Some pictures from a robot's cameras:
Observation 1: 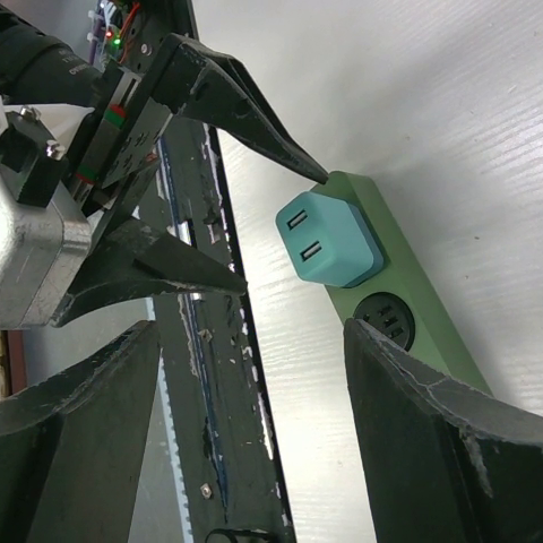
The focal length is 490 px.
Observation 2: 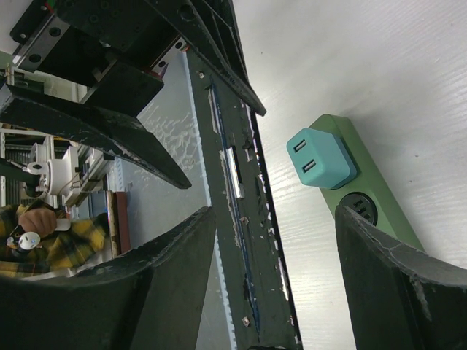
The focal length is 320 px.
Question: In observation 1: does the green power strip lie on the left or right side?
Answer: right

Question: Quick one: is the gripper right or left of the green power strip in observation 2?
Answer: left

